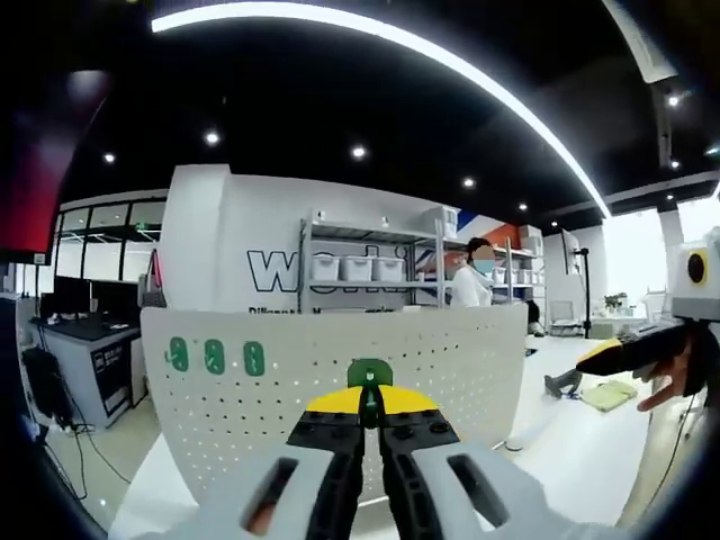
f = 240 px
Prompt: Is it the case that the green hook at (369, 374) lies farther from the camera than the white perforated mounting plate at (450, 361)?
Response: No

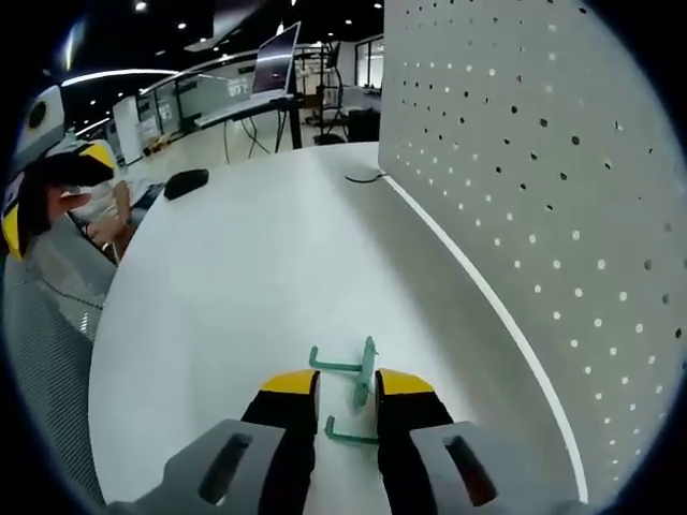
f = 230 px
Prompt: Is it the case that the white table at (236, 278) lies farther from the camera than the spot at (215, 201)?
Response: No

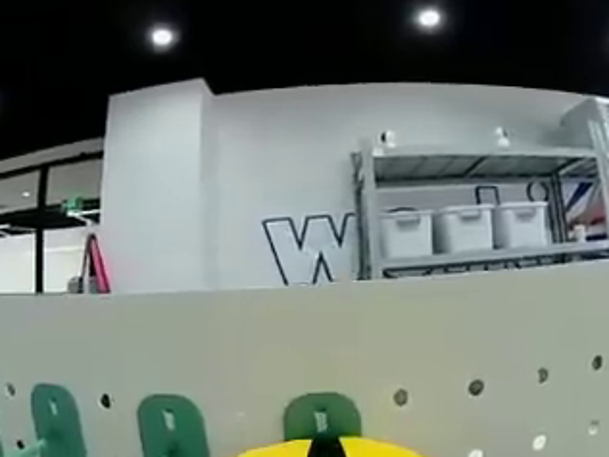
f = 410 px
Prompt: Is it the case that the green hook at (321, 417) lies farther from the camera than the spot at (519, 148)?
Response: No

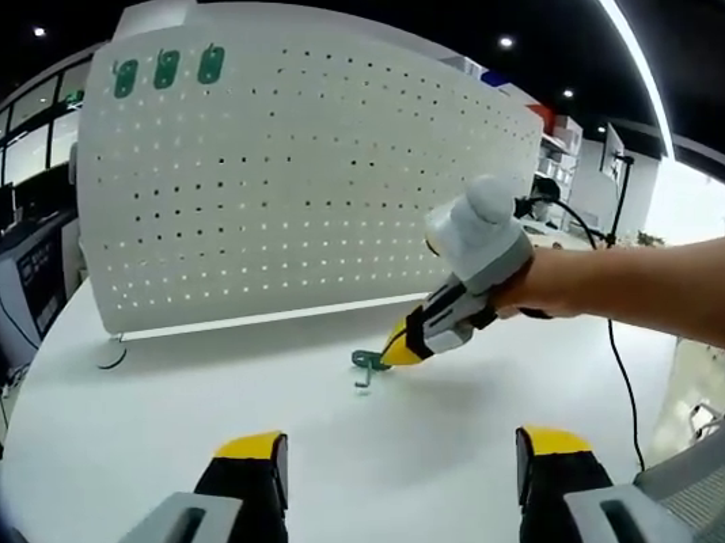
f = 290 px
Prompt: Is it the case that the spot at (369, 144) lies farther from the camera than the spot at (207, 189)?
Response: Yes

